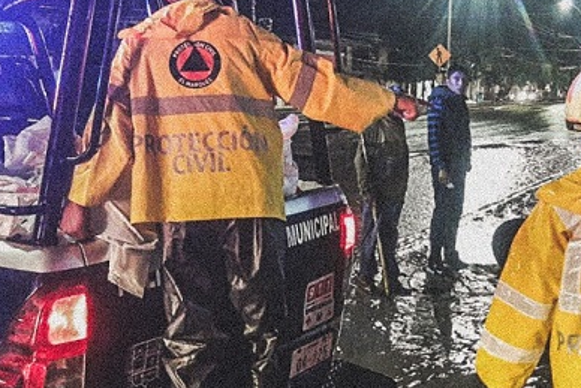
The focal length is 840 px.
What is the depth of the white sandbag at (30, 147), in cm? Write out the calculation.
Edges: (30, 124), (30, 178)
Physical size ≈ 25.9 cm
Apparent size = 178 − 124 = 54 px
Depth = focal length × physical size / apparent size = 840 × 25.9 / 54 = 402.9 cm
